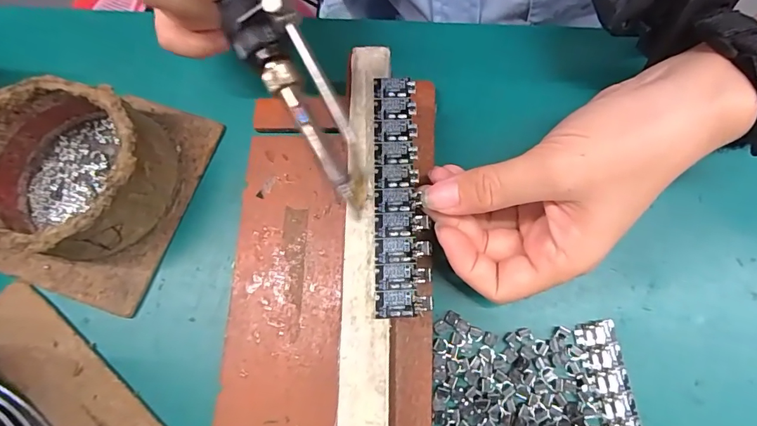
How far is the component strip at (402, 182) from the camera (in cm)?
19.2
